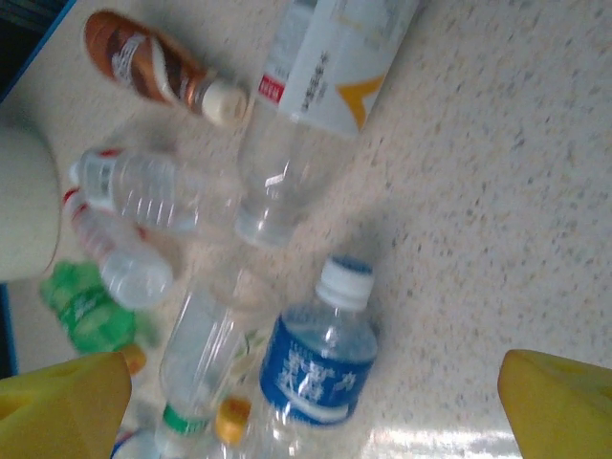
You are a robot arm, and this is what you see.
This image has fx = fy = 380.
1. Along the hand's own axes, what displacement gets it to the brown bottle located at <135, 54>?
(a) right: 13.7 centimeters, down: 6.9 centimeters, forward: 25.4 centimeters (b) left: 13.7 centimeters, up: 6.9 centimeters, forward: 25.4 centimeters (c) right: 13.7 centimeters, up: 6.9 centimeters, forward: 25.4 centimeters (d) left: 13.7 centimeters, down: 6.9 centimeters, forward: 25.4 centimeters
b
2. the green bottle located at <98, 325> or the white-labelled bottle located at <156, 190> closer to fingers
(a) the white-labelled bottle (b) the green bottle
a
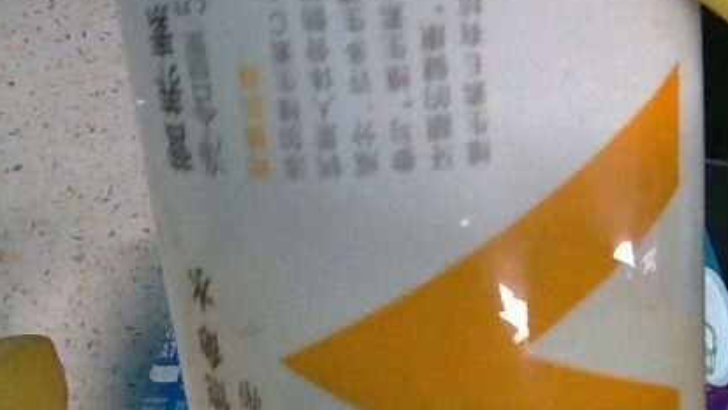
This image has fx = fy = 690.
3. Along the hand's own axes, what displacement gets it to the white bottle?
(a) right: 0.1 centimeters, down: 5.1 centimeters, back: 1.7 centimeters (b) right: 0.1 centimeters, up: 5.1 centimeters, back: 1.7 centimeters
b
